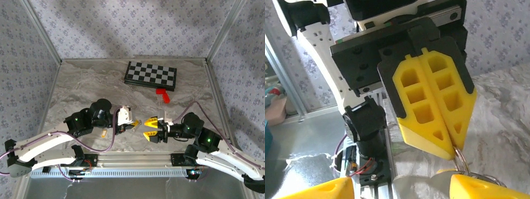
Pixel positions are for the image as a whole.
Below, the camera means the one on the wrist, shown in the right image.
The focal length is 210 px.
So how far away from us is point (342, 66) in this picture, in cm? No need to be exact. 14 centimetres
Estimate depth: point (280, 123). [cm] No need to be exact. 76 centimetres
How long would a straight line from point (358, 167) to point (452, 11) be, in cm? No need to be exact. 44 centimetres
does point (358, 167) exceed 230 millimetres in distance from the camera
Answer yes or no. Yes
